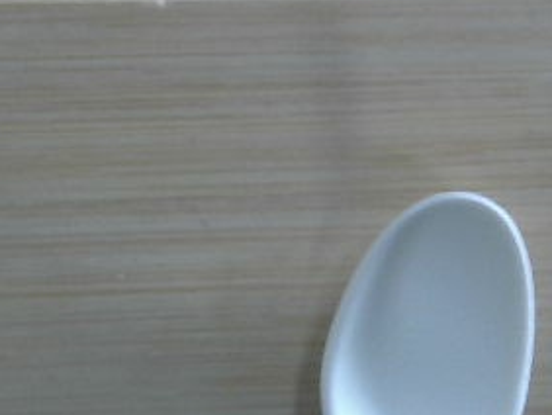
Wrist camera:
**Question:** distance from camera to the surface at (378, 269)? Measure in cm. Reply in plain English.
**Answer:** The camera sees the surface at (378, 269) at a depth of 15.3 cm.

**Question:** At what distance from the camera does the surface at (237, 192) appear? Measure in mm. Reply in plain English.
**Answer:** The camera is separated from the surface at (237, 192) by 155 mm.

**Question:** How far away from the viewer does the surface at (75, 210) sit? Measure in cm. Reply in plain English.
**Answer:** The surface at (75, 210) is at a depth of 15.6 cm.

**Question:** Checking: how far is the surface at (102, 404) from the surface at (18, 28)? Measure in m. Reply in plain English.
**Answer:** Going straight from the surface at (102, 404) to the surface at (18, 28) covers 0.065 m.

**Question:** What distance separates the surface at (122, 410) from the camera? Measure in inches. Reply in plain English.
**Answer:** The camera sees the surface at (122, 410) at a depth of 6.2 in.

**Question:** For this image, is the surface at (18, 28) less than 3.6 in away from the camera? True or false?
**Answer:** false

